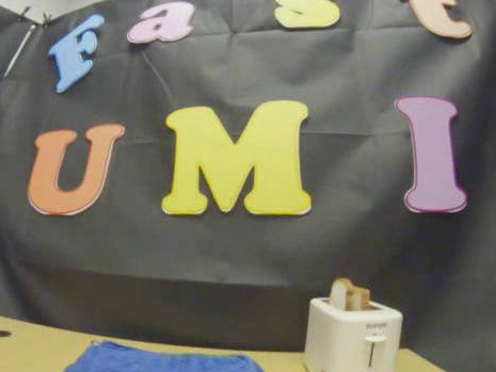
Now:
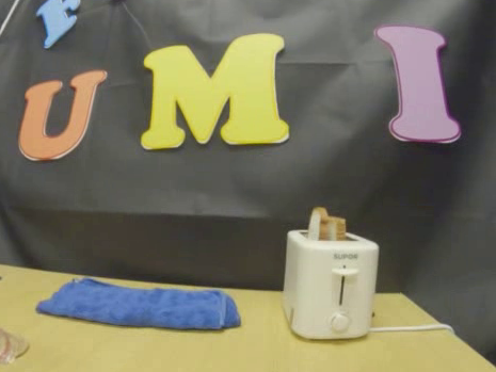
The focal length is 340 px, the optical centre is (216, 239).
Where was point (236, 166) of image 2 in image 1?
[258, 235]
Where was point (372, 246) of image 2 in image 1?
[397, 315]
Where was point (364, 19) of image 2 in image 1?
[382, 87]
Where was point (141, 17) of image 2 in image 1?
[162, 70]
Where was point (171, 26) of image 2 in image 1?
[194, 84]
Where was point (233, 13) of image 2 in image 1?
[256, 75]
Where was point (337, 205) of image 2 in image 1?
[355, 273]
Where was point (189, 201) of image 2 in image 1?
[211, 267]
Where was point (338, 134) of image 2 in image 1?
[357, 207]
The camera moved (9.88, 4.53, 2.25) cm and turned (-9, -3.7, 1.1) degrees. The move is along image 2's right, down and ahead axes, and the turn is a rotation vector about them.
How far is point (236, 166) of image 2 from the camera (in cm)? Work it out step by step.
In image 1: (258, 235)
Lens distortion: too large to triangulate
Depth by eye ≈ 71.9 cm
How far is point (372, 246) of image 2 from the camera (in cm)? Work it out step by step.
In image 1: (397, 315)
Lens distortion: too large to triangulate
Depth by eye ≈ 45.2 cm
